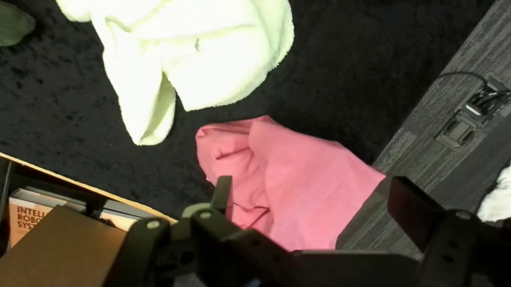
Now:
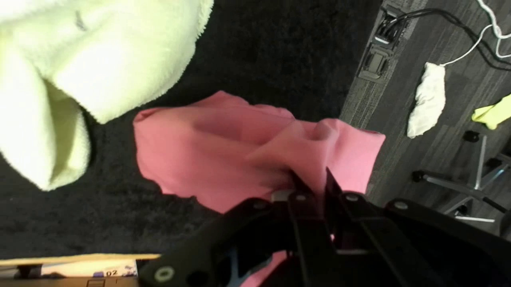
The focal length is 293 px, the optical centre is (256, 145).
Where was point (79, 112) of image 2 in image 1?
[174, 99]
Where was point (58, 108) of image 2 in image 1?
[163, 92]
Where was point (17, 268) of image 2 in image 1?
[86, 205]
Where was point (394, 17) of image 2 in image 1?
[494, 91]
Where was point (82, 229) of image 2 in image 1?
[145, 182]
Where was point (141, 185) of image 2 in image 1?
[194, 165]
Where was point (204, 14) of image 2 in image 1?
[280, 55]
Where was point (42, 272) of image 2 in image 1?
[101, 216]
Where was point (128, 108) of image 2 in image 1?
[206, 105]
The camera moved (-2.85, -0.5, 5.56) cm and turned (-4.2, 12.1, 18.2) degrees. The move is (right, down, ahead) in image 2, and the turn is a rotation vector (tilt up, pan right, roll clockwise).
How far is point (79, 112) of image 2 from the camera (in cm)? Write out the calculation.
Match in image 1: (174, 99)
Lens distortion: small
With the camera's turn undone = (174, 99) rotated by (4.2, -12.1, -18.2) degrees = (86, 113)
Disparity in x = 86 - 79 = 7 px, too small to triangulate
Depth by eye ≈ 21.3 cm
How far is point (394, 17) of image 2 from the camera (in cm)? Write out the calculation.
Match in image 1: (494, 91)
Lens distortion: small
With the camera's turn undone = (494, 91) rotated by (4.2, -12.1, -18.2) degrees = (382, 21)
Disparity in x = 382 - 394 = -12 px
Pixels from centre = 382 - 256 = 126 px
Depth = (focal length · move right - pixels from centre · move ahead) / disparity = (293 · (-2.85) - 126 · 5.56) / (-12) = (-835.05 - 700.56) / (-12) = -1535.61 / (-12) = 128.0 cm
